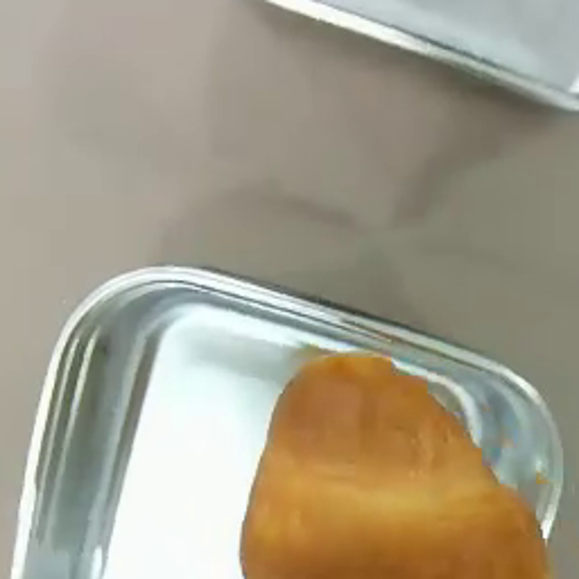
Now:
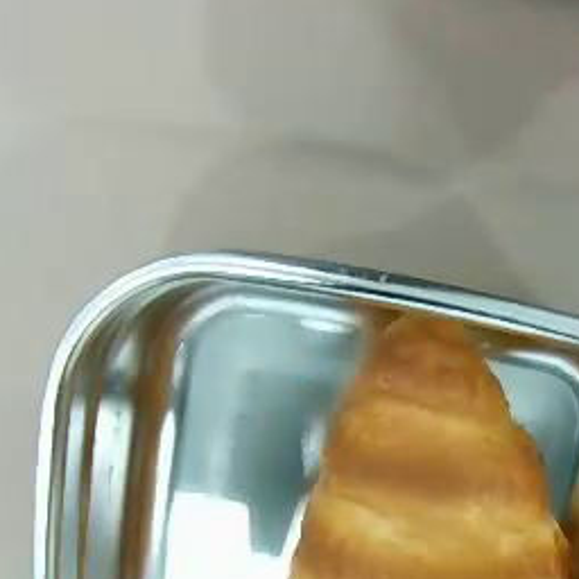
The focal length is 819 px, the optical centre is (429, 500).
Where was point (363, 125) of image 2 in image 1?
[314, 183]
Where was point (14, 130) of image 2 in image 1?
[48, 151]
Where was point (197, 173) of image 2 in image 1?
[185, 205]
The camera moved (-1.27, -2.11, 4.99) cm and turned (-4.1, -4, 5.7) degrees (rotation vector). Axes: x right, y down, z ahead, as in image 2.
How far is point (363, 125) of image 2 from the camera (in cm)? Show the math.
Same point in image 1: (314, 183)
Lens distortion: too large to triangulate
Depth by eye: about 16.5 cm
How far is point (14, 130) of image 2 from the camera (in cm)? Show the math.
Same point in image 1: (48, 151)
Lens distortion: too large to triangulate
Depth by eye: about 15.7 cm
